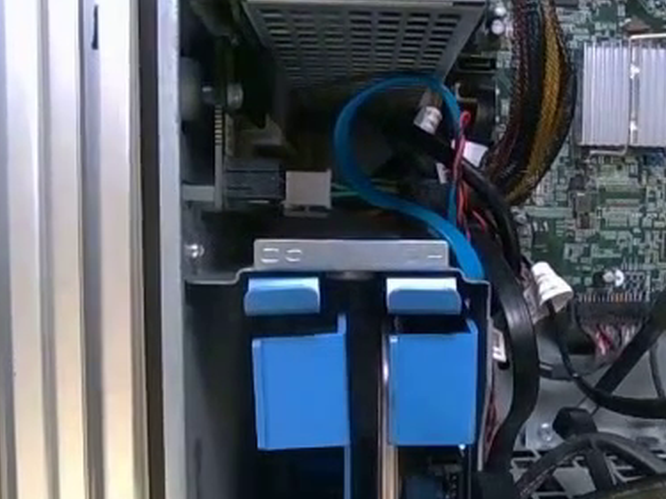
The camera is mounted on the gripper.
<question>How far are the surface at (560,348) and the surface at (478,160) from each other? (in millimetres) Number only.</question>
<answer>98</answer>
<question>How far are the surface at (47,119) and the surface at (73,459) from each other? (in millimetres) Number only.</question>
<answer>150</answer>
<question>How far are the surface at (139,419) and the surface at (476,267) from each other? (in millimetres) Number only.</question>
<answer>188</answer>
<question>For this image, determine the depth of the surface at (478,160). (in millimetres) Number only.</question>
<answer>247</answer>
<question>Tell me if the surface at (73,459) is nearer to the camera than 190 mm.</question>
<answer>No</answer>
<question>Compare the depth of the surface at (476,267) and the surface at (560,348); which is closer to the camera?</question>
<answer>surface at (476,267)</answer>
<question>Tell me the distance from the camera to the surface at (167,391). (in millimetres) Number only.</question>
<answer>149</answer>
